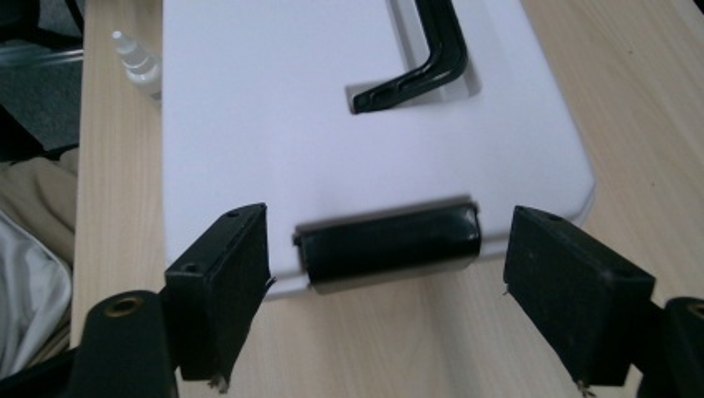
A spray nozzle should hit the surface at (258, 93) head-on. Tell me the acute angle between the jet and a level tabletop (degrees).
89
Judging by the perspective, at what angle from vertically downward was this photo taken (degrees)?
19
